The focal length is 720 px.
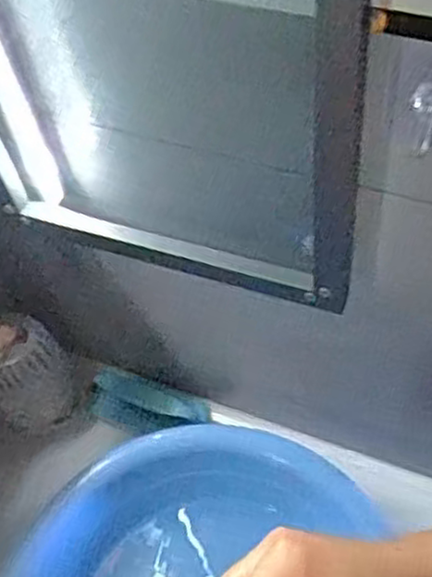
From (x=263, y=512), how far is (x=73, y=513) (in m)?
0.170

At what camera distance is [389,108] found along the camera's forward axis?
35.0 cm

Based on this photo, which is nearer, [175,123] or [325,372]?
[175,123]

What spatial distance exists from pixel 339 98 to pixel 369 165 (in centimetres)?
4.8

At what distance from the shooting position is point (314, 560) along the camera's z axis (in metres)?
0.353

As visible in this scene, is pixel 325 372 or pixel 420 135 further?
pixel 325 372

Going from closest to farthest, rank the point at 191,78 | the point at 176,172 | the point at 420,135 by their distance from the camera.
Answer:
the point at 420,135
the point at 191,78
the point at 176,172

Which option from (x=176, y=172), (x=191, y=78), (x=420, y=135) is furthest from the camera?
(x=176, y=172)

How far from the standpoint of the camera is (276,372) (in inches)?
25.80

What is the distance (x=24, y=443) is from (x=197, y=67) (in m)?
0.462

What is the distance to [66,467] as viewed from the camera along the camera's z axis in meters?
0.743

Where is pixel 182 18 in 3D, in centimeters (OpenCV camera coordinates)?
(-1.7, -13.8, 37.2)

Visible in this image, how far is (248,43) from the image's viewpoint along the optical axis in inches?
13.98

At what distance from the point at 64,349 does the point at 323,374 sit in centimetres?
24.8

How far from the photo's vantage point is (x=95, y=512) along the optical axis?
642 mm

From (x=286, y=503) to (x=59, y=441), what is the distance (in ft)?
0.793

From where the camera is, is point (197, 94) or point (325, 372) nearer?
point (197, 94)

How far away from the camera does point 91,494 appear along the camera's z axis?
0.641 metres

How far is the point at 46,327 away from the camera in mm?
673

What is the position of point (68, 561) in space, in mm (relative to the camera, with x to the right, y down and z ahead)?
(-127, 237, 628)

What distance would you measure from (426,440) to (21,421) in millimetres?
385

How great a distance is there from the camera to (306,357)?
61.7 centimetres

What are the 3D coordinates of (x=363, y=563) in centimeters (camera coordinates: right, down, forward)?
(7.4, 13.8, 35.8)
